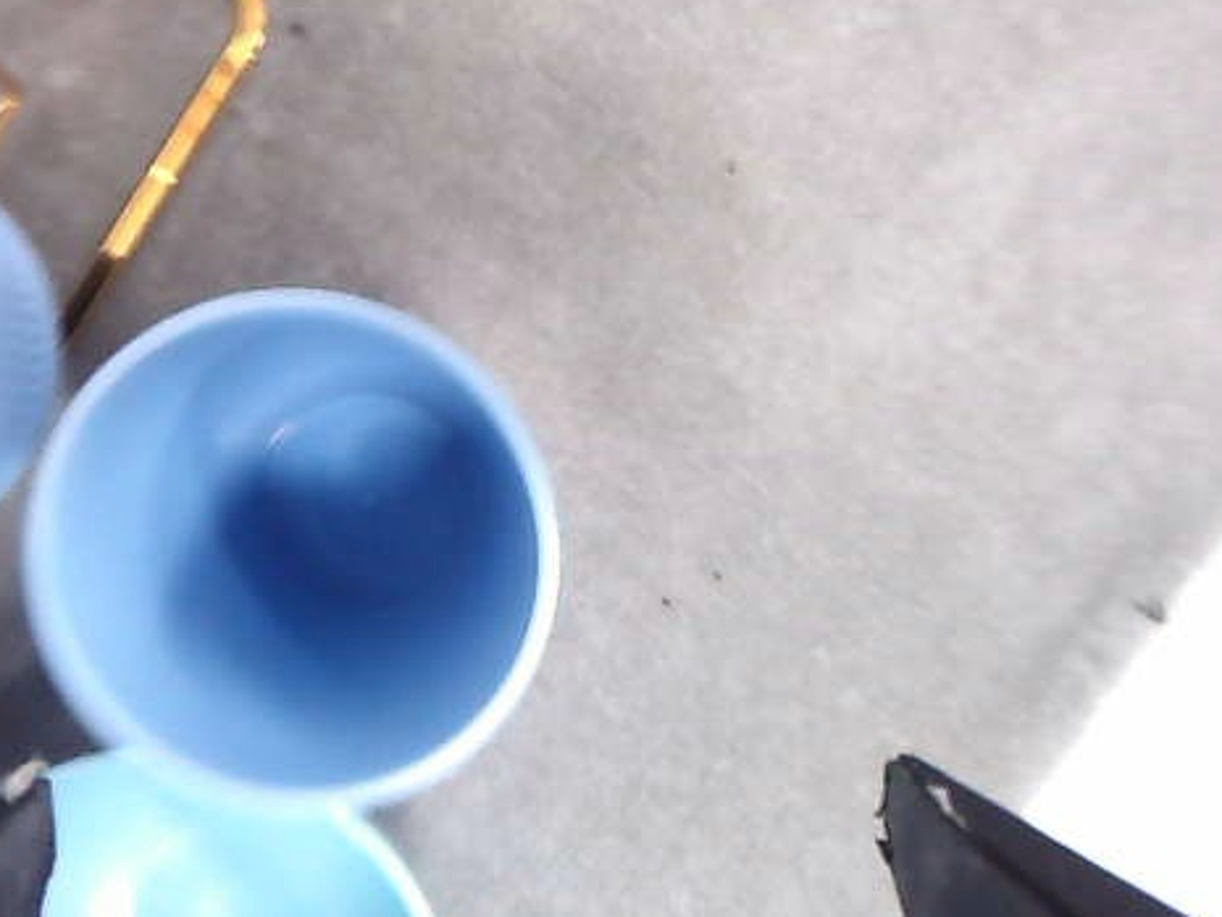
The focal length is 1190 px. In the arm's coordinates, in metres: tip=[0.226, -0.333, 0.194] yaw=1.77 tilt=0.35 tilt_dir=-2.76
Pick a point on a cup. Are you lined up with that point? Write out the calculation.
Cup: pixel (290, 524)
Spot straight below the gripper: (525, 625)
Gap right in the image ≈ -0.057 m
Gap up in the image ≈ 0.026 m
Image right, in the arm's axes = (cos(yaw), sin(yaw)) = (cos(1.77), sin(1.77)) = (-0.198, 0.980)
Image up, in the arm's axes = (-sin(yaw), cos(yaw)) = (-0.980, -0.198)
Move = gap right · image right + gap up · image up = -0.057 · (-0.198, 0.980) + 0.026 · (-0.980, -0.198) = (-0.014, -0.061) m
Goal = tip + move = (0.226, -0.333) + (-0.014, -0.061) = (0.212, -0.394) m
Distance to move = √((-0.014)² + (-0.061)²) = 0.063 m
Lined up (within 0.02 m)? 0.063 ≥ 0.02, so no
